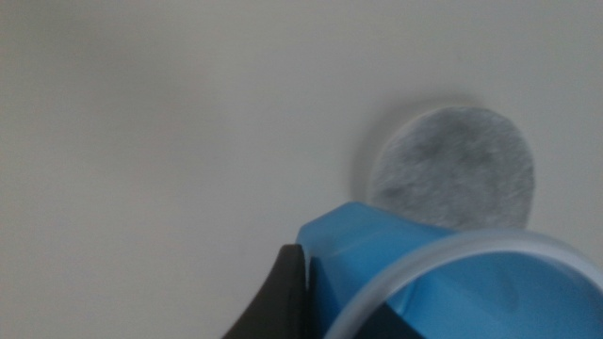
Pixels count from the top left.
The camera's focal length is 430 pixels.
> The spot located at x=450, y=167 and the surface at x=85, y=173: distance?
~17.1 cm.
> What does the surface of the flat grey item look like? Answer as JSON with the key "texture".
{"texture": "mottled, with lighter and darker grey patches, like felt"}
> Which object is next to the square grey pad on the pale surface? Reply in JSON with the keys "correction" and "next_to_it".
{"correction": "The grey pad is round, not square", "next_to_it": "a blue object with a pale rim"}
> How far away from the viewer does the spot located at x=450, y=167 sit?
~21.1 cm.
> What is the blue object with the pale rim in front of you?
It looks like a cup or a similar open container.
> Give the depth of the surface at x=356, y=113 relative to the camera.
~20.7 cm.
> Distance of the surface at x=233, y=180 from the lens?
~19.9 cm.
